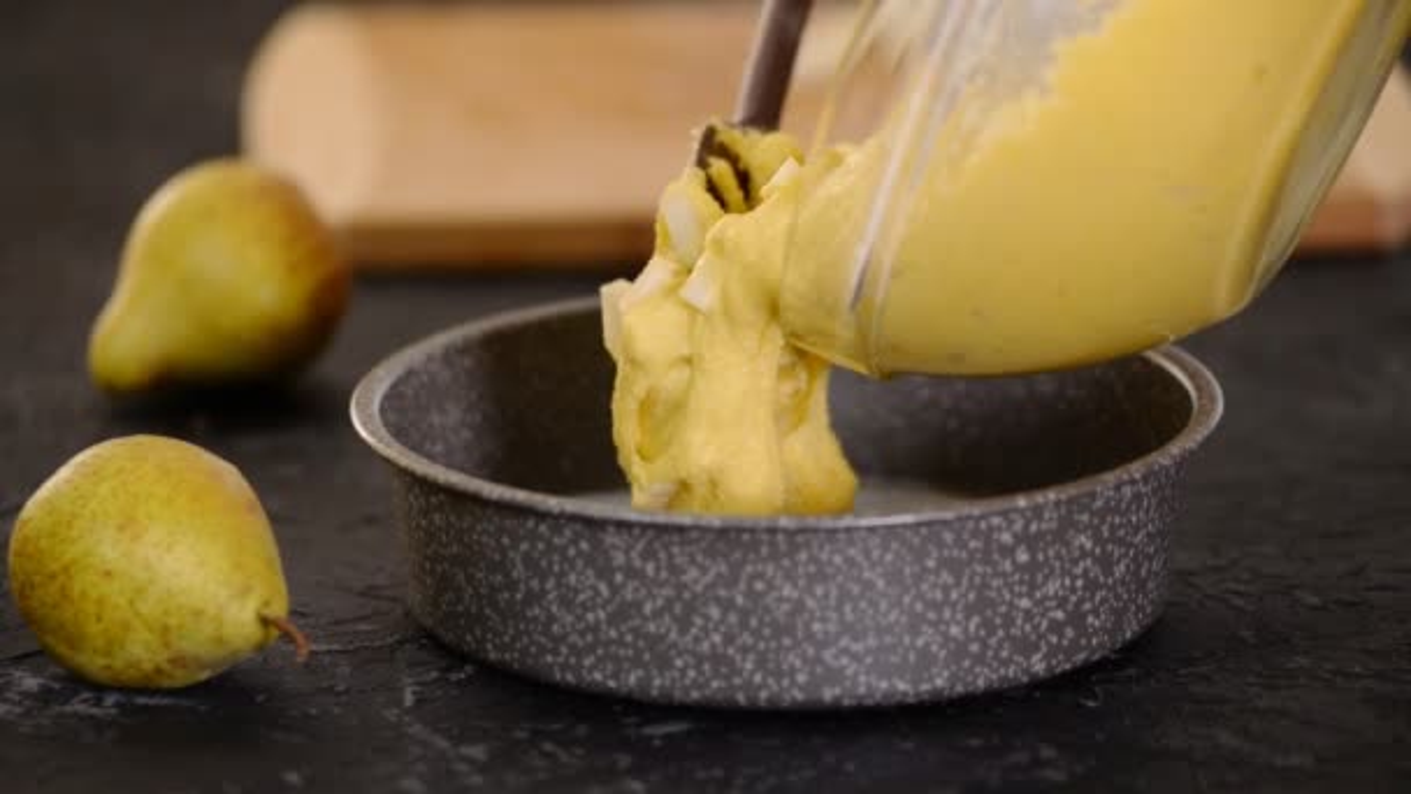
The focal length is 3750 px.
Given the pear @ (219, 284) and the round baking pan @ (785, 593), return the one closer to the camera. Going with the round baking pan.
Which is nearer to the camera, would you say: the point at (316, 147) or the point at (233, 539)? Pretty sure it's the point at (233, 539).
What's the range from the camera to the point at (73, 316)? 141.8 cm, roughly.
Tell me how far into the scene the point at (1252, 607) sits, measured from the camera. The camera is 104.3 cm from the point at (1252, 607).
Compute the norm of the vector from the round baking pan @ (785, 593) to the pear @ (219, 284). Around 38.5 cm.
